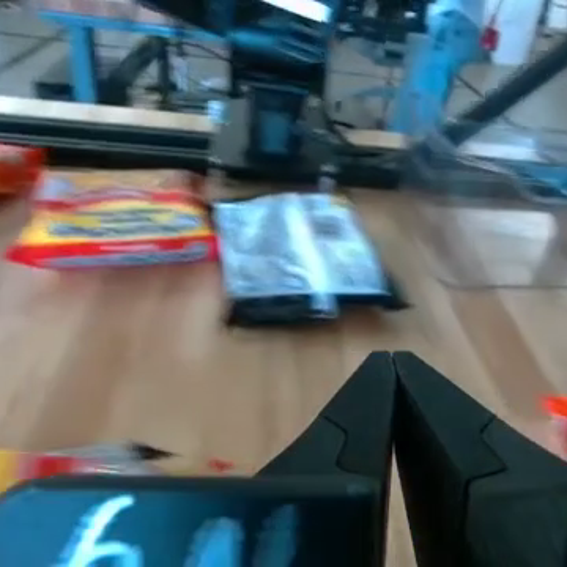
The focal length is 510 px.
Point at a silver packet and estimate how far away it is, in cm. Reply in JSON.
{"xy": [307, 260], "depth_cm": 35.3}
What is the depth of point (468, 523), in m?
0.061
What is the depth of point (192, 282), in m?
0.364
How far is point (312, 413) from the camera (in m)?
0.283
